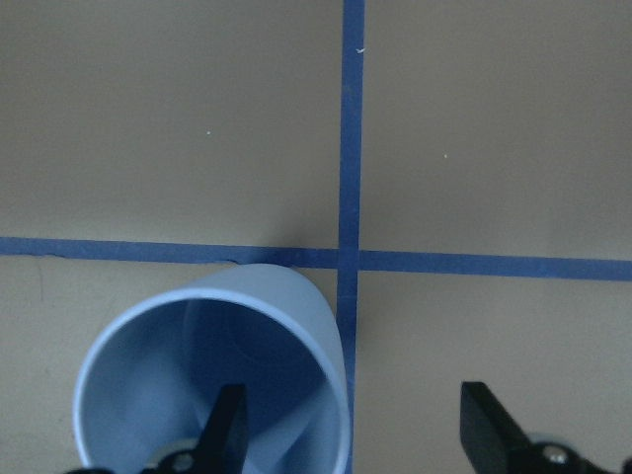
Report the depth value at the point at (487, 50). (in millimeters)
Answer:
205 millimeters
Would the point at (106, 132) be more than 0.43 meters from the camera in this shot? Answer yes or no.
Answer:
No
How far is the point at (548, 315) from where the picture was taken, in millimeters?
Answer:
216 millimeters
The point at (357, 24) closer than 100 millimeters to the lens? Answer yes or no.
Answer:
No
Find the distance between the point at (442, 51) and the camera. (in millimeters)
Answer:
207 millimeters
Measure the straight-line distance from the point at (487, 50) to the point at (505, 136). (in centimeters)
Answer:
3.9 centimeters
